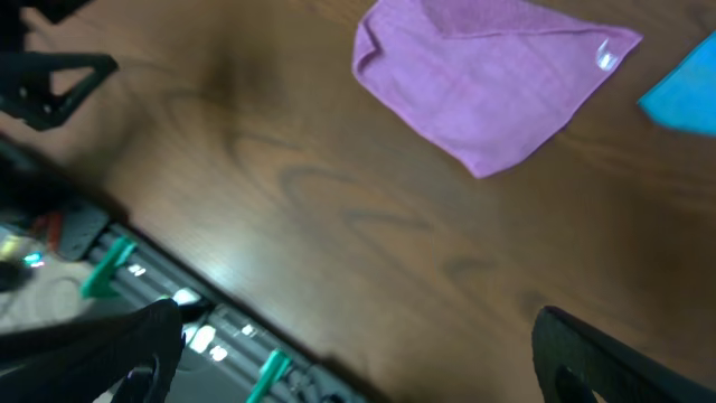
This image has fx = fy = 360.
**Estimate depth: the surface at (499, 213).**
About 444 mm.

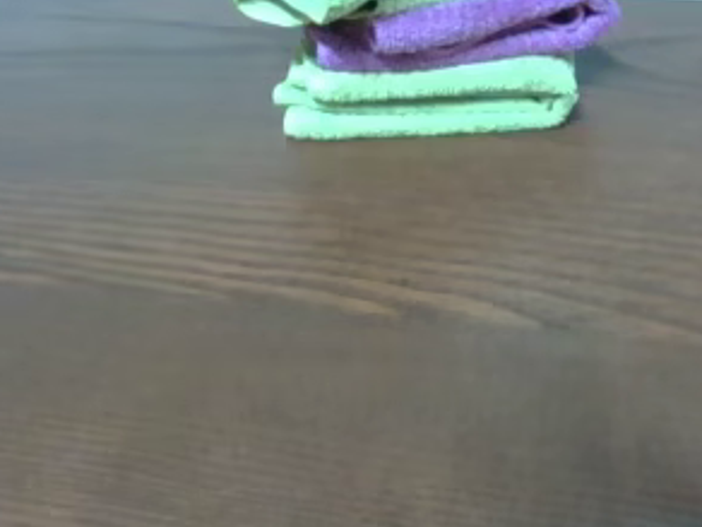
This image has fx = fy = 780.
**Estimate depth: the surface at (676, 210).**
About 356 mm.

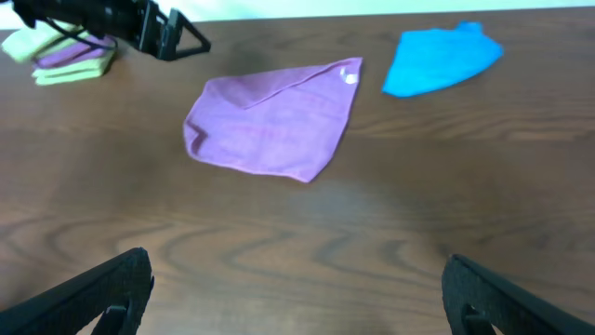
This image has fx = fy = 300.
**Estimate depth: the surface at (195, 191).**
About 505 mm.

